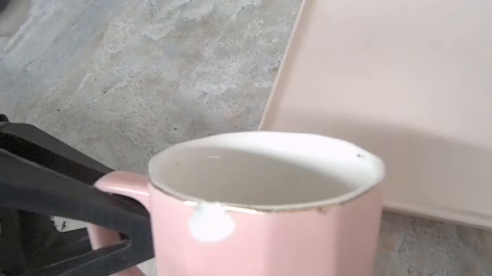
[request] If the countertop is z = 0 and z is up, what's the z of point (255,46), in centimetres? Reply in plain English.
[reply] Point (255,46) is 0.0 centimeters above the countertop.
